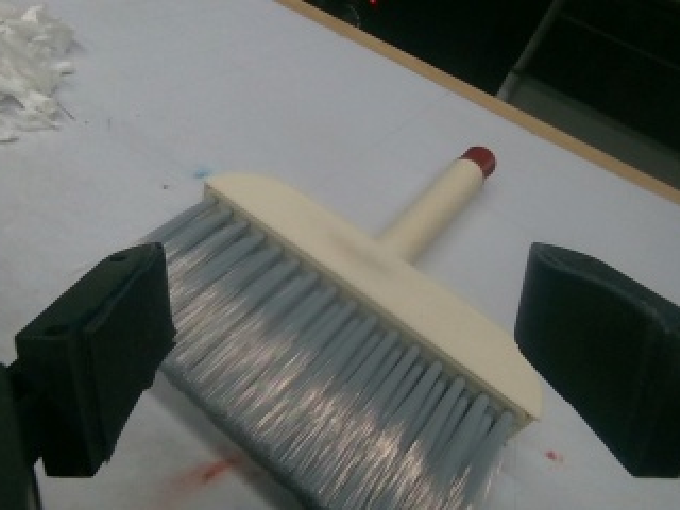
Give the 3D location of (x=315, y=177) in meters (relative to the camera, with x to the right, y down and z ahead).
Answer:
(-0.015, -0.045, 0.266)

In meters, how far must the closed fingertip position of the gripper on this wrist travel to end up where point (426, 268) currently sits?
0.13

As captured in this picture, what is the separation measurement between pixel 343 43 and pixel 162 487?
0.41 m

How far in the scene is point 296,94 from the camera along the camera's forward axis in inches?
13.11

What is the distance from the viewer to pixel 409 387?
0.17m

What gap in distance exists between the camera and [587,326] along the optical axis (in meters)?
0.08

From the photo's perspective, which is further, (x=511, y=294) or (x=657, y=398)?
(x=511, y=294)

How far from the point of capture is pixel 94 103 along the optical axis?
25.2cm

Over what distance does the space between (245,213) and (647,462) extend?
165mm

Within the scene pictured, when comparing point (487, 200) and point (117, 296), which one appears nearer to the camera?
point (117, 296)

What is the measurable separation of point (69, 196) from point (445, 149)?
247 millimetres

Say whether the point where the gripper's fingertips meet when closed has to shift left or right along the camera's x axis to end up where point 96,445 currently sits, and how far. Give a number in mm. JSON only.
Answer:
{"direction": "left", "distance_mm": 36}

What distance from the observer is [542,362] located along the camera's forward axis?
90 mm

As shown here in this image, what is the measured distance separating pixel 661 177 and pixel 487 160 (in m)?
1.53

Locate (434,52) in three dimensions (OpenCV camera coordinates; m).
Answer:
(0.359, -0.781, 1.799)

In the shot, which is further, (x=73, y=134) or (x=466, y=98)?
(x=466, y=98)

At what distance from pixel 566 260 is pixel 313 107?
0.880 feet

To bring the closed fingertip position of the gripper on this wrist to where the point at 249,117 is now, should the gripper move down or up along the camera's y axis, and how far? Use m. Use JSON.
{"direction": "up", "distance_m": 0.094}

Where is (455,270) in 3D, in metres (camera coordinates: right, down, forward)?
(0.060, 0.008, 0.245)

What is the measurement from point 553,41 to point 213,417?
1690mm

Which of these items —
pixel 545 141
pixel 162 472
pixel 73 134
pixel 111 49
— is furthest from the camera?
pixel 545 141

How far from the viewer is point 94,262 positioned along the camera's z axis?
0.584ft

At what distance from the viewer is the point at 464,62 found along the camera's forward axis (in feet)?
5.66

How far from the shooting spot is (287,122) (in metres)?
0.30

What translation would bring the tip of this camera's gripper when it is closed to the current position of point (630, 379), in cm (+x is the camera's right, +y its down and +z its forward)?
(4.3, 1.2, -4.0)

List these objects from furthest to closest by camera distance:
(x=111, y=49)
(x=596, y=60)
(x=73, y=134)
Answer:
(x=596, y=60)
(x=111, y=49)
(x=73, y=134)

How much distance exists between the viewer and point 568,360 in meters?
0.08
